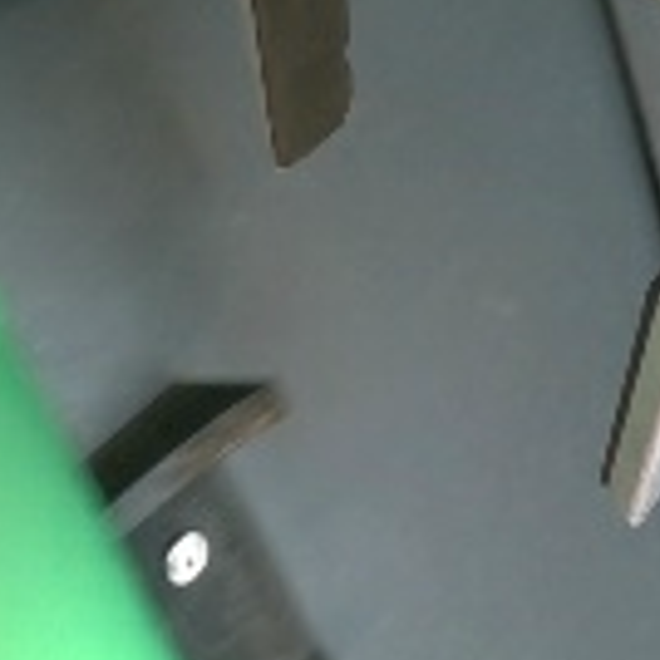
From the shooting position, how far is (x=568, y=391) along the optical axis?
0.997ft

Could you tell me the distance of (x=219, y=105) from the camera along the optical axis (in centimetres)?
24.4

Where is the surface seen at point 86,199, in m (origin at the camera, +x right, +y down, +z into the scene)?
(-0.067, -0.027, 0.226)

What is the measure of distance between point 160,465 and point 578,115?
21.6cm

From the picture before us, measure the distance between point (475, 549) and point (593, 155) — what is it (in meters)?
0.132

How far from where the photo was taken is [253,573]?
0.235m

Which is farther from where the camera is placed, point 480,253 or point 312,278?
point 480,253

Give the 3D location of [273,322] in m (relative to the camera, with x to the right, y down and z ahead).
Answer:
(-0.017, -0.001, 0.249)

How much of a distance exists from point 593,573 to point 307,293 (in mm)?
154

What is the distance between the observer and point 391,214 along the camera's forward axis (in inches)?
10.61

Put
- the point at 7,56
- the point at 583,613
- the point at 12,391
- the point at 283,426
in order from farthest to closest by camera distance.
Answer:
1. the point at 583,613
2. the point at 283,426
3. the point at 7,56
4. the point at 12,391

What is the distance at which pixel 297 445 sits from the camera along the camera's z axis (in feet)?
0.822

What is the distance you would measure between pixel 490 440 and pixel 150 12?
0.158 meters

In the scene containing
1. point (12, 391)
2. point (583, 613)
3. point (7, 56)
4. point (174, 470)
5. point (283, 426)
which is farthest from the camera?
point (583, 613)

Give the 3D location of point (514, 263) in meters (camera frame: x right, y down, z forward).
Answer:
(0.071, -0.019, 0.293)

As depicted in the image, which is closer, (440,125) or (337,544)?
(337,544)

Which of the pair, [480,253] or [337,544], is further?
[480,253]

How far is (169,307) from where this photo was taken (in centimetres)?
23.5

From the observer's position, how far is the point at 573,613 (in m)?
0.302

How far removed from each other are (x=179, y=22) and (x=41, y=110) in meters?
0.045

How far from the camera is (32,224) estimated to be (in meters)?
0.219

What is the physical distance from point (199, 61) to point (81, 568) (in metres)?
0.143

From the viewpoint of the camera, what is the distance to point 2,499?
113mm
